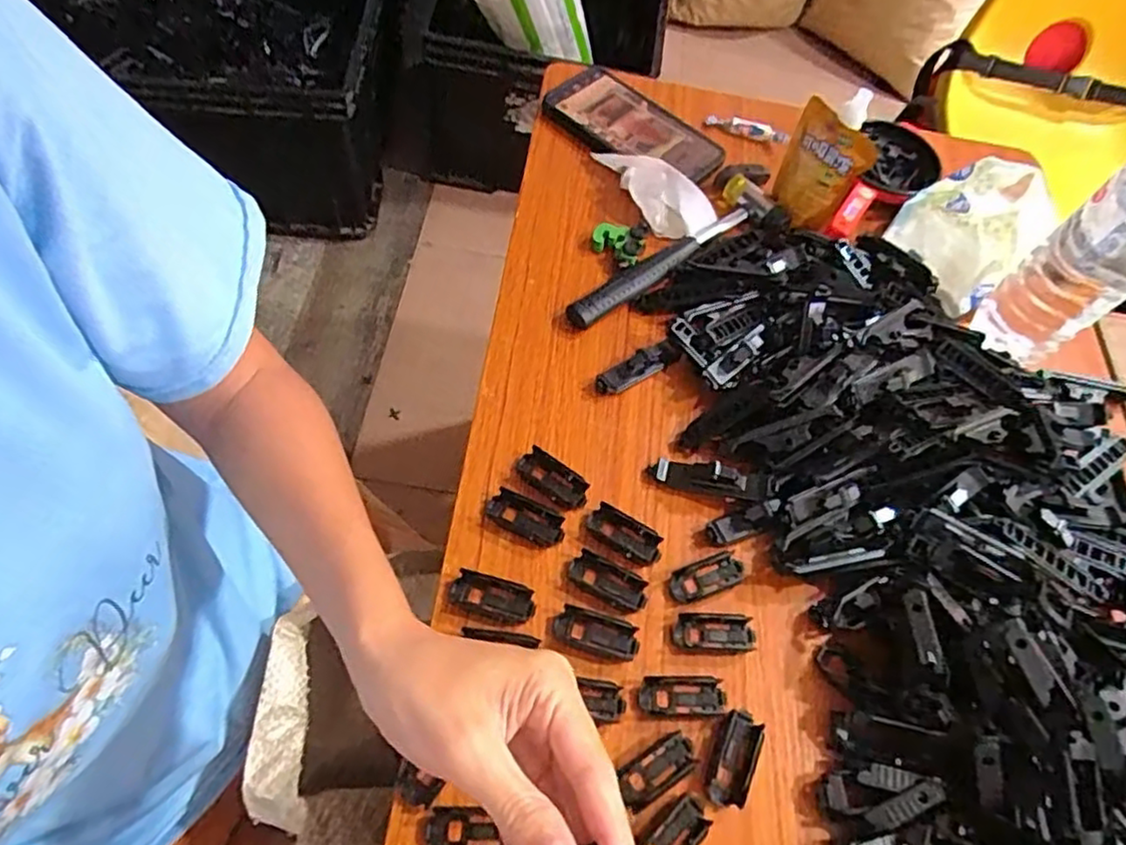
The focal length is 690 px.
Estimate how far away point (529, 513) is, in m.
0.428
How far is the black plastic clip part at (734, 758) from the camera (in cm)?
37.8
